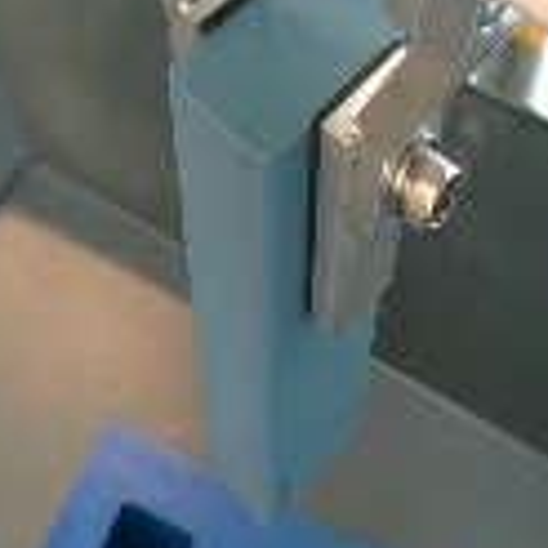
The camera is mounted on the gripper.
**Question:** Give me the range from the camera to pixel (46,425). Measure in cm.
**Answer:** around 43.4 cm

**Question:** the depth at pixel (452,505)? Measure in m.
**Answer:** around 0.420 m

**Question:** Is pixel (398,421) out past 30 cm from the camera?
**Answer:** yes

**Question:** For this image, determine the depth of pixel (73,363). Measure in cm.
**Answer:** around 45.9 cm

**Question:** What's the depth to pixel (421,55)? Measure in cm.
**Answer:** around 10.6 cm

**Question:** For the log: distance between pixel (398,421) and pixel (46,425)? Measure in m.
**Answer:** around 0.226 m

